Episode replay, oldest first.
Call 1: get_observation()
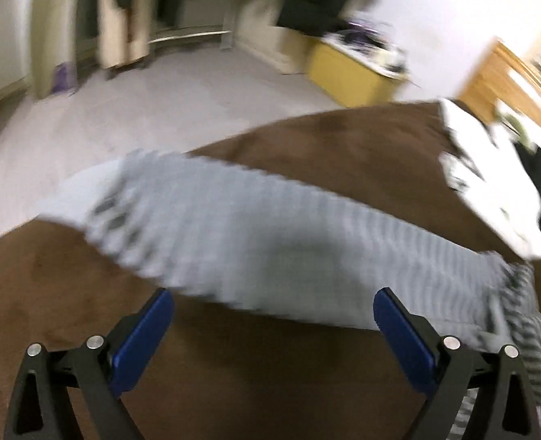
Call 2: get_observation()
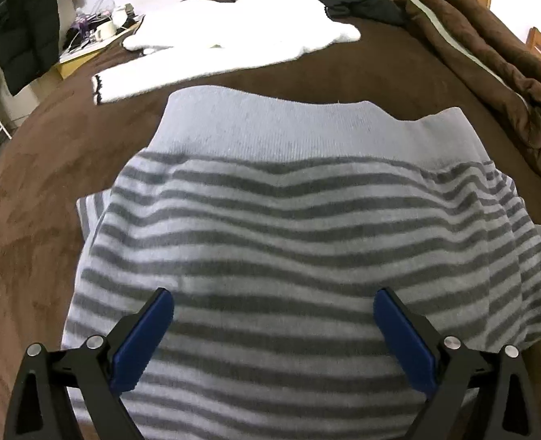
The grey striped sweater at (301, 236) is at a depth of 6 in.
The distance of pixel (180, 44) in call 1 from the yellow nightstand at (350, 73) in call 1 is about 48 in.
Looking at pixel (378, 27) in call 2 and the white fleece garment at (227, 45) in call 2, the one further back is pixel (378, 27) in call 2.
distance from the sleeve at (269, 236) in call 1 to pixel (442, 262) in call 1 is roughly 9 in
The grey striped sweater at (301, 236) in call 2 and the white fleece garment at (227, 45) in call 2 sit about 15 in from each other.
